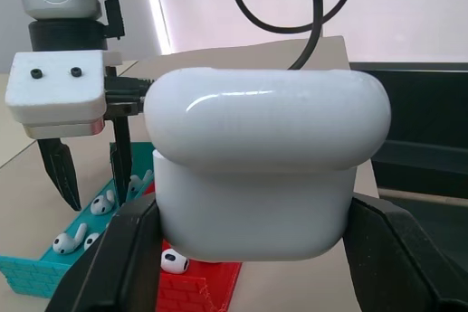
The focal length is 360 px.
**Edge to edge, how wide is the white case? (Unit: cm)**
4.5 cm

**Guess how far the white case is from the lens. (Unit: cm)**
7.4 cm

